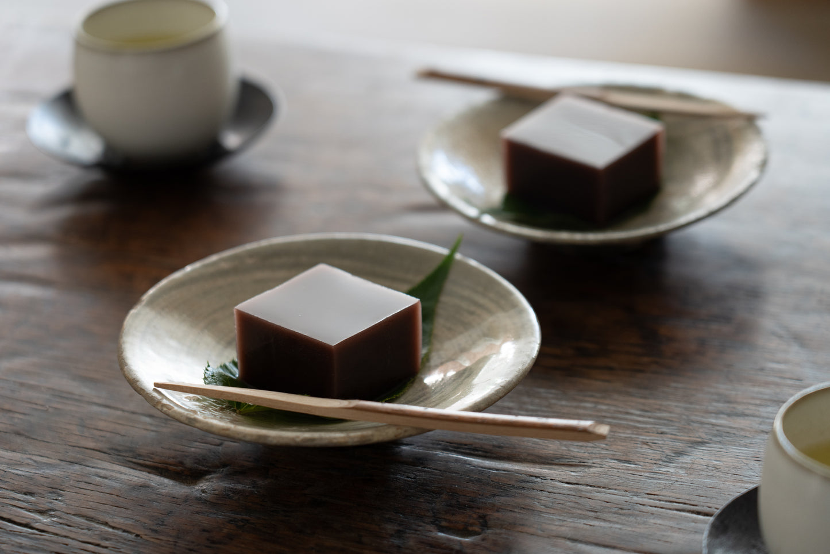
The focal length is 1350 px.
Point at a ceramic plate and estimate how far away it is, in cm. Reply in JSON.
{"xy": [242, 273], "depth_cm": 50.3}
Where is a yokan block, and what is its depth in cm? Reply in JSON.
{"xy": [328, 335], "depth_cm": 44.3}
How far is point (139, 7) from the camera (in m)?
0.64
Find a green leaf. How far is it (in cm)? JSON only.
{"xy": [428, 324], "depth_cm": 48.7}
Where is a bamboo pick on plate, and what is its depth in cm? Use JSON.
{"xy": [406, 415], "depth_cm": 40.4}
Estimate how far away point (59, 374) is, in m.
0.50
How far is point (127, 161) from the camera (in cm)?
63.0
